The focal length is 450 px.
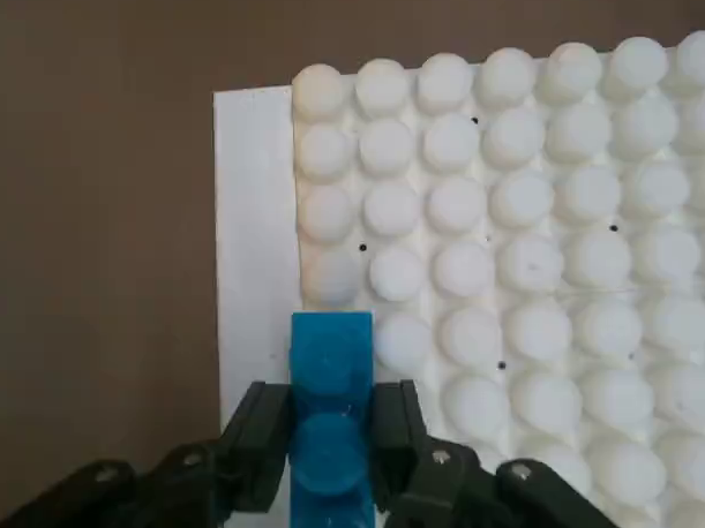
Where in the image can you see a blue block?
(332, 414)

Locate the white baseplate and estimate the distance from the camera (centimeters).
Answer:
(544,306), 20.2 centimeters

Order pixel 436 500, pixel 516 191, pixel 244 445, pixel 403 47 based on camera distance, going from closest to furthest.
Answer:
1. pixel 436 500
2. pixel 244 445
3. pixel 516 191
4. pixel 403 47

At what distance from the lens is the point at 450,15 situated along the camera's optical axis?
0.259 m

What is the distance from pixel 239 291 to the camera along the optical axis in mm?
233

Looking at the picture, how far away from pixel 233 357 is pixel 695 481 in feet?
0.710

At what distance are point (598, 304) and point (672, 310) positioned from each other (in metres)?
0.033

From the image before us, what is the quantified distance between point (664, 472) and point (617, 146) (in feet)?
0.497

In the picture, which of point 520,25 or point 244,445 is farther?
point 520,25

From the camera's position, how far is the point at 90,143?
0.253m

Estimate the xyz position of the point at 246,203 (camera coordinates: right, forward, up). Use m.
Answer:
(-0.056, 0.239, 0.032)

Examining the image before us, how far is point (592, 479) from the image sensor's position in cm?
19.5

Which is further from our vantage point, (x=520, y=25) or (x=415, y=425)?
(x=520, y=25)

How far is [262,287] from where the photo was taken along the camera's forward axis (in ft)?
0.761

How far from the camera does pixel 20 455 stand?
232 millimetres

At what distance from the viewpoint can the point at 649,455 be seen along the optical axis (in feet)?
0.626

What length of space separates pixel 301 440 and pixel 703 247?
0.204 meters

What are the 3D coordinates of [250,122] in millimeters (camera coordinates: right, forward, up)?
(-56, 245, 78)

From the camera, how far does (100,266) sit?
0.796ft
